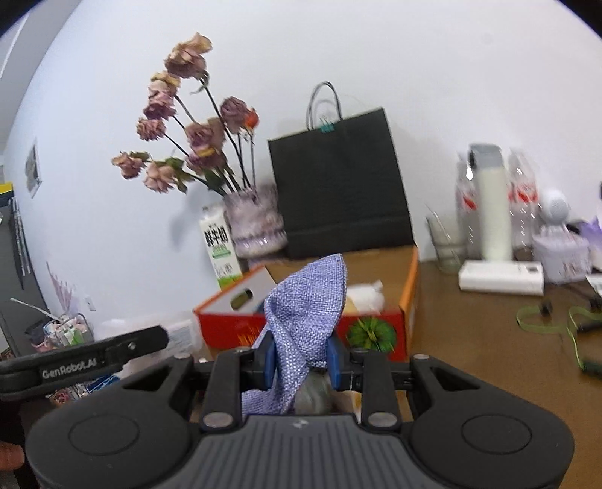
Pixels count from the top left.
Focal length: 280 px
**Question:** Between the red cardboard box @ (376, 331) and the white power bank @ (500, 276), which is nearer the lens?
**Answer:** red cardboard box

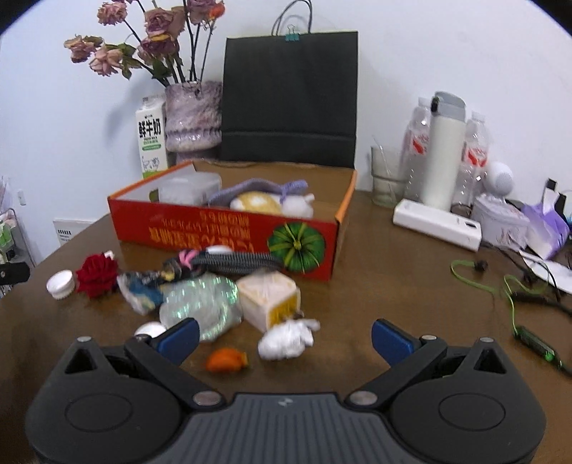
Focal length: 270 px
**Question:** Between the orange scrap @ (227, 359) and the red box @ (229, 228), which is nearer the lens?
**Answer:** orange scrap

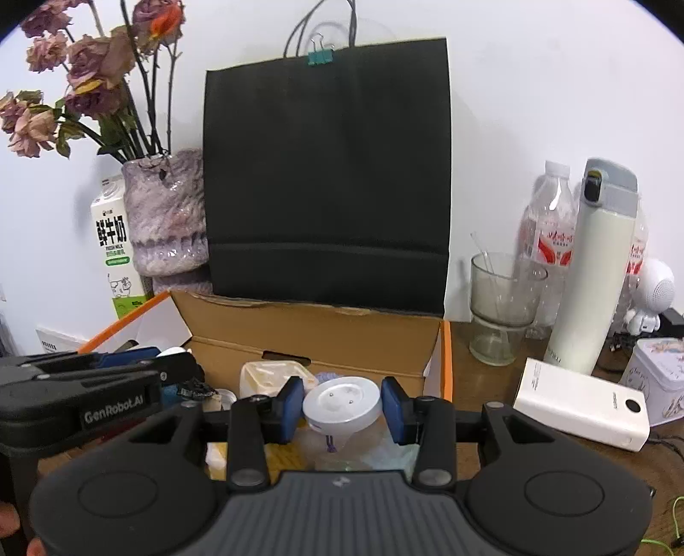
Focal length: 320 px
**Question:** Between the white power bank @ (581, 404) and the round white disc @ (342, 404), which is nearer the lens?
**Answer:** round white disc

